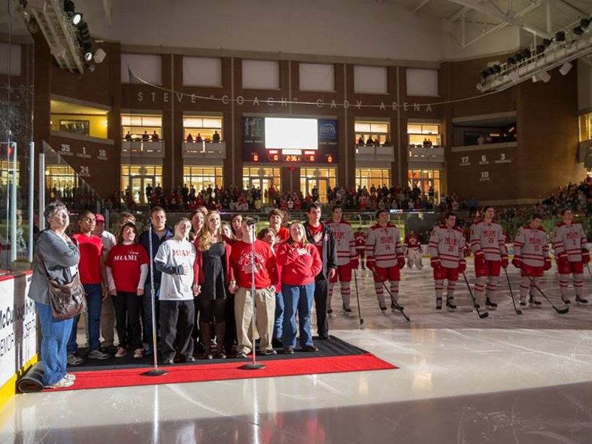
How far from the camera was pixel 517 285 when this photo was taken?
15067 millimetres

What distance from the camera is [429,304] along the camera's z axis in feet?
38.5

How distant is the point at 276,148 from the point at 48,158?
24341mm

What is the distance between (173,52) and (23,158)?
25898 mm

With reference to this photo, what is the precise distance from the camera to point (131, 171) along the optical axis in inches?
1196

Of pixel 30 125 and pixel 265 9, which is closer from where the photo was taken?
pixel 30 125

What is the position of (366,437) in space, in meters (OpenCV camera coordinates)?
(0.51, 1.56, 4.13)

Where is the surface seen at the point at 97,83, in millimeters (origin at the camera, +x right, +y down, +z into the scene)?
(-9651, -6737, 28100)

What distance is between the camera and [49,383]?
18.5ft

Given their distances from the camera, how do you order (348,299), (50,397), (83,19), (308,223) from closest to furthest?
(50,397) → (308,223) → (348,299) → (83,19)

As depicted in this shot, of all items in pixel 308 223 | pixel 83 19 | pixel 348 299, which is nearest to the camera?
pixel 308 223

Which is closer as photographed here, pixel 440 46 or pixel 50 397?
pixel 50 397

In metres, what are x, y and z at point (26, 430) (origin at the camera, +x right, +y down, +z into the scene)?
(-2.05, 1.59, 4.44)

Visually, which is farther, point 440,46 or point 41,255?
point 440,46

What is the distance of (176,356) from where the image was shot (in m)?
6.92

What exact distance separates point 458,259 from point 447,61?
25.3m

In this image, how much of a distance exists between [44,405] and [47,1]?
51.0ft

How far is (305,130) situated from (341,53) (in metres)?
5.09

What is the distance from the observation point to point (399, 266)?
10809mm

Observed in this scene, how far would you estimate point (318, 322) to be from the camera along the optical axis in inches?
327

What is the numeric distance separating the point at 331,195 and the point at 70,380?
23.9 m

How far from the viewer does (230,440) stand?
4.14m

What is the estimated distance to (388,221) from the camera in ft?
36.6
